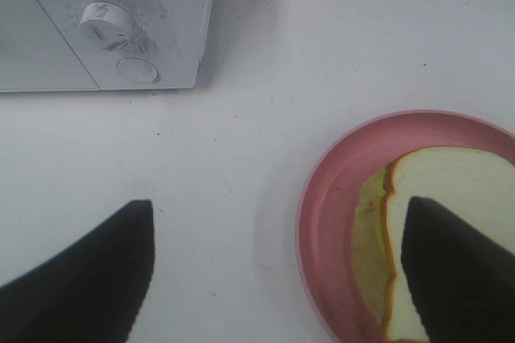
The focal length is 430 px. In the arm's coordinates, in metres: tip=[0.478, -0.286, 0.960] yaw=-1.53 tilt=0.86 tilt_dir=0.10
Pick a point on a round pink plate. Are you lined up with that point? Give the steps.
Round pink plate: pixel (315, 212)
Spot straight below the gripper: (292, 306)
Gap right in the picture ≈ 0.020 m
Gap up in the picture ≈ 0.066 m
Picture right, in the arm's axes = (cos(yaw), sin(yaw)) = (cos(-1.53), sin(-1.53)) = (0.041, -0.999)
Picture up, in the arm's axes = (-sin(yaw), cos(yaw)) = (0.999, 0.041)
Move = gap right × picture right + gap up × picture up = 0.020 × (0.041, -0.999) + 0.066 × (0.999, 0.041) = (0.067, -0.017) m
Goal = tip + move = (0.478, -0.286) + (0.067, -0.017) = (0.545, -0.303) m
Distance to move = √(0.067² + (-0.017)²) = 0.069 m
Lined up (within 0.02 m)? 0.069 ≥ 0.02, so no
